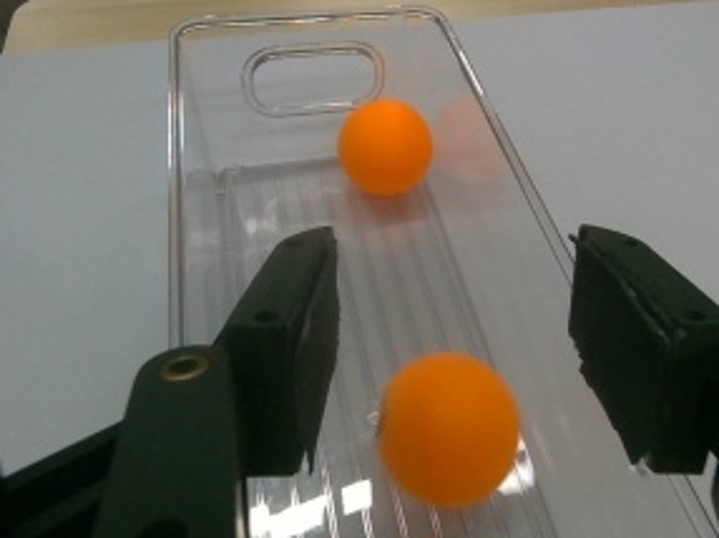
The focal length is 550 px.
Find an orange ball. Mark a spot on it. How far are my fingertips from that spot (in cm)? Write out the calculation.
Where the fingertips would meet: pixel (449, 272), depth ~ 11.4 cm
Orange ball: pixel (448, 431), depth ~ 14.7 cm
Forward = object depth - fingertip depth = 14.7 - 11.4 = 3.3 cm
Right of the fingertips ~ 0.3 cm
Down from the fingertips ~ 4.5 cm
Distance = sqrt(forward**2 + right**2 + down**2) = sqrt(3.3**2 + 0.3**2 + 4.5**2) = 5.6 cm
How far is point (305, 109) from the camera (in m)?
0.232
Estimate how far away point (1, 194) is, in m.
0.233
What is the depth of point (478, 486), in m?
0.150
